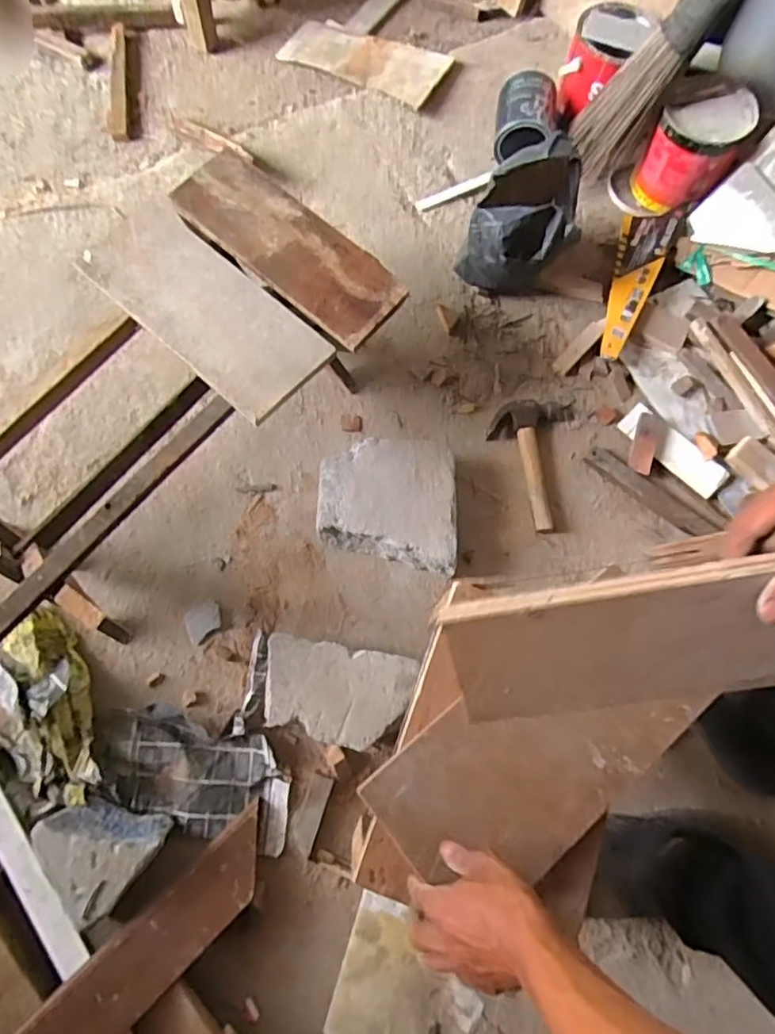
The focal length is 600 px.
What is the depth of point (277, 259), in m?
0.817
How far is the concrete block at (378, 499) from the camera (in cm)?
89.8
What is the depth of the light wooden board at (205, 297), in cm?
79.1
